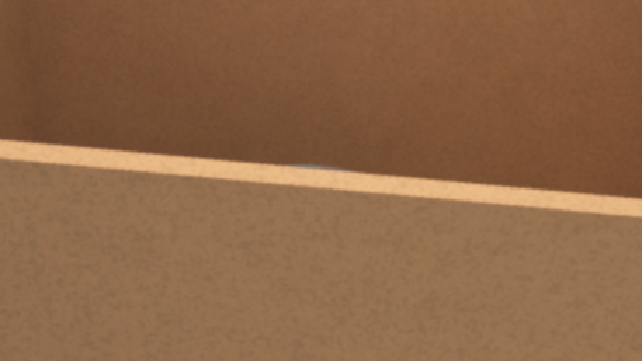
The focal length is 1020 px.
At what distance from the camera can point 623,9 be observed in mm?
519

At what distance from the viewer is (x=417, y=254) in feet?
0.831

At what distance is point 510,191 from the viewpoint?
9.83 inches

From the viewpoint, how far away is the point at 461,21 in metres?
0.529

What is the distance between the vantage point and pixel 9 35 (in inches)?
20.30

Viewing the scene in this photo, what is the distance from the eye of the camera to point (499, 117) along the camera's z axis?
555mm

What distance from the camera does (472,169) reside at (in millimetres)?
572

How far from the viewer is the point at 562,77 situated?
541 millimetres

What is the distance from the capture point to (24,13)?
53.6 centimetres

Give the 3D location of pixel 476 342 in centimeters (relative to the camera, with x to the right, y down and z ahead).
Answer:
(4.1, 4.3, 26.6)
